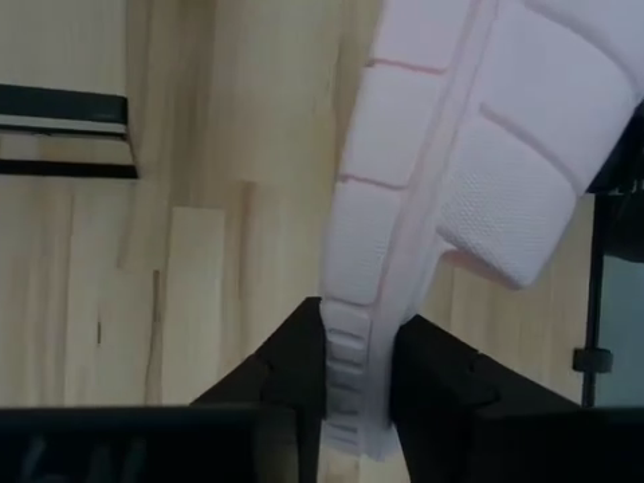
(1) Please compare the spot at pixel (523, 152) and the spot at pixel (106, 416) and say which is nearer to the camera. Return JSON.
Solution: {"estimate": "spot at pixel (106, 416)"}
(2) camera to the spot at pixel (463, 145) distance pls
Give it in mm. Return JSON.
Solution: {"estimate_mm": 81}
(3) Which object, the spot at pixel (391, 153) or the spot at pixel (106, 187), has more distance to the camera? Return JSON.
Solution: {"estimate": "spot at pixel (106, 187)"}
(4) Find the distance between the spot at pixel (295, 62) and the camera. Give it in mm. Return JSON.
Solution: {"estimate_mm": 379}
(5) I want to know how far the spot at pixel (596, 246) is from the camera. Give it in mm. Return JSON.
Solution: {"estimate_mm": 522}
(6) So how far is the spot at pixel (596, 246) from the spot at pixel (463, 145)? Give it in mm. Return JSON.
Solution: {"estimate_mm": 536}
